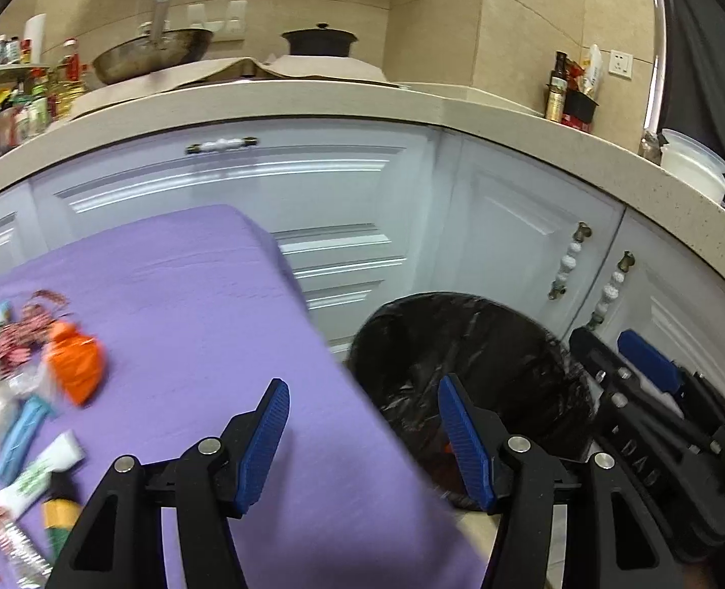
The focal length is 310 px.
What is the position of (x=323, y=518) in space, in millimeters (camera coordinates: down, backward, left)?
(99, -111, 17)

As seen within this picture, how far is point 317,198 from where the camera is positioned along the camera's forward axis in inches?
21.98

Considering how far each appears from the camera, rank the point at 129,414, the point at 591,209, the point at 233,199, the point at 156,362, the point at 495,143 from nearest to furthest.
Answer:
the point at 129,414
the point at 156,362
the point at 591,209
the point at 495,143
the point at 233,199

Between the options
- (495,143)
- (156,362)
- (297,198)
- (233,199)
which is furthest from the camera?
(297,198)

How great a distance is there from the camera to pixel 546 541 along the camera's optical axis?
0.040 meters

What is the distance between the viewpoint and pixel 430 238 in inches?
27.05

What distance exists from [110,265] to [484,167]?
1.885 ft

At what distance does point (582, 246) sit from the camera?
339 mm

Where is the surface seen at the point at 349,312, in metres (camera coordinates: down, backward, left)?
(0.043, -0.763, 0.032)

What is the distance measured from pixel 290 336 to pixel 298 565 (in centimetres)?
14.3

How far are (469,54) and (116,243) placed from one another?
79.6 cm

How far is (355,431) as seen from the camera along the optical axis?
15.2 centimetres

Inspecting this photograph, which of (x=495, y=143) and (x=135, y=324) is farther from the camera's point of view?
(x=495, y=143)

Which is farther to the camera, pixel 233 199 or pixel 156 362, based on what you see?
pixel 233 199

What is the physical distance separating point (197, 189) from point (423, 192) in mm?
453

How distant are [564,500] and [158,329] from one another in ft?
0.804

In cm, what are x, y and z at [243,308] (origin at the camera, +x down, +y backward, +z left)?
(1.0, -21.9, 8.8)

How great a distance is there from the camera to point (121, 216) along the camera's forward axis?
411 mm

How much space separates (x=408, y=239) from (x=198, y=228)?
1.596ft

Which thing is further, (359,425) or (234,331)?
(234,331)

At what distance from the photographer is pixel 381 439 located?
15.0cm

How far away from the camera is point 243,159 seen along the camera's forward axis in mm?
461

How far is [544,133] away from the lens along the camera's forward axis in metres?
0.330
